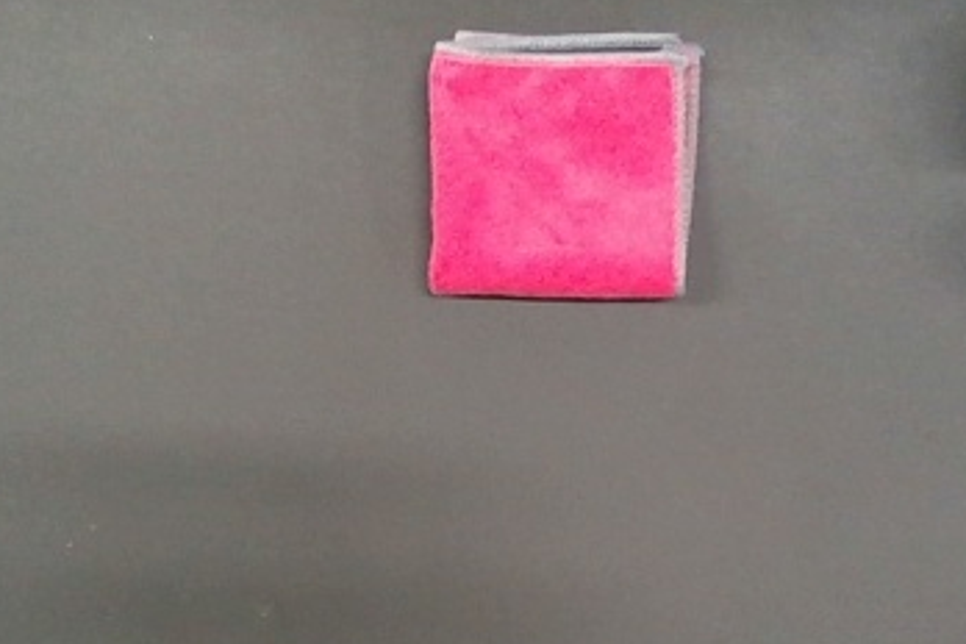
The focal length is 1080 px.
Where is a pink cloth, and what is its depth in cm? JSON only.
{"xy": [562, 134], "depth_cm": 50.0}
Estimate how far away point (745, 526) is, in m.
0.54
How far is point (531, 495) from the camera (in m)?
0.55
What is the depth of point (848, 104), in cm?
49.9
